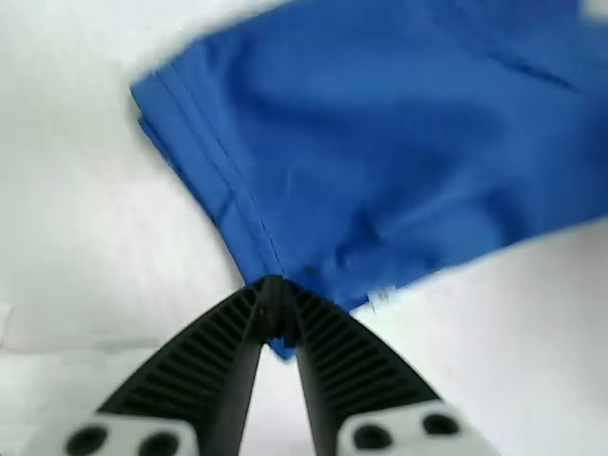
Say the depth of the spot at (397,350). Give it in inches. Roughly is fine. It's 9 in away.
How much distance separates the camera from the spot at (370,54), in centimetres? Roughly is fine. Roughly 18 cm.
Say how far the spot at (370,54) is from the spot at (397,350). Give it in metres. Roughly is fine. Approximately 0.15 m.
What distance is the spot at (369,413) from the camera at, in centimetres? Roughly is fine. About 8 cm from the camera.
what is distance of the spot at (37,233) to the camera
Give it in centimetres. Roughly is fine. That's 21 cm.
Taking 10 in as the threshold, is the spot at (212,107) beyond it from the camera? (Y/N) N
